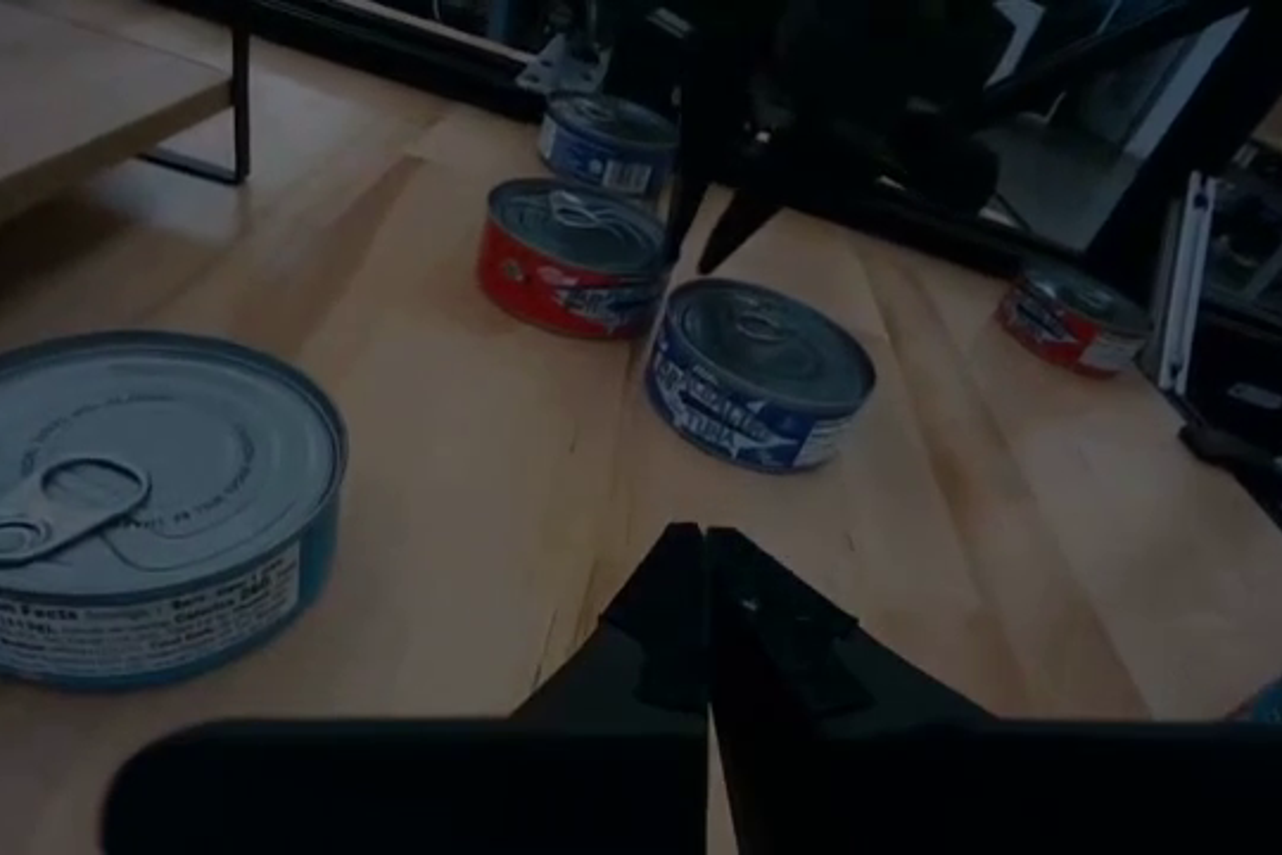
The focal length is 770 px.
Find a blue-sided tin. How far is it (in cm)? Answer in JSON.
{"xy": [760, 371], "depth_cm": 27.6}
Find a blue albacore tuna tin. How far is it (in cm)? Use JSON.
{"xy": [115, 464], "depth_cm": 16.4}
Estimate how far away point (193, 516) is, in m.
0.16
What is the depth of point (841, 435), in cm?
28.8
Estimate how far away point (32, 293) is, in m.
0.24
